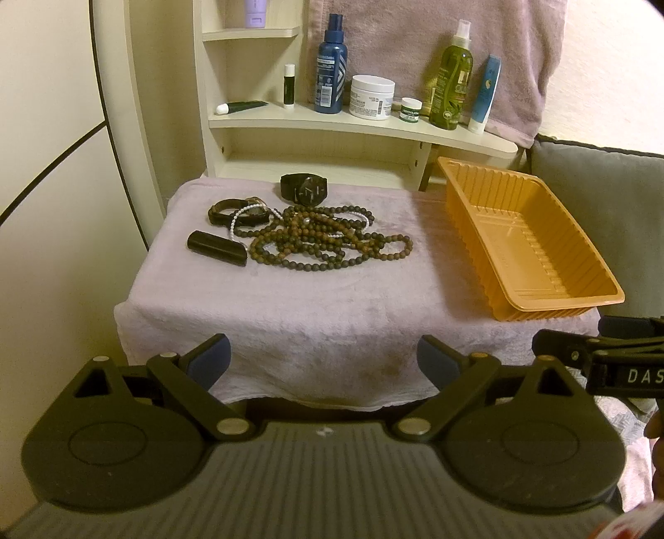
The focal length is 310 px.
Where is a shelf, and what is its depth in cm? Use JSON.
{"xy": [361, 124], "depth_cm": 38.7}
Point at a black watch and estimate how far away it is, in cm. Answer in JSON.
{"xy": [305, 190], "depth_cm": 38.3}
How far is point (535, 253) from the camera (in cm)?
37.7
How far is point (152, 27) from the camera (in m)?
0.33
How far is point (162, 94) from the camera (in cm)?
41.8
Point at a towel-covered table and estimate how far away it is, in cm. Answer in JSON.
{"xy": [311, 314], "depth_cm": 28.3}
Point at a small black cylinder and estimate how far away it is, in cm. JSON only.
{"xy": [216, 247], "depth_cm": 31.4}
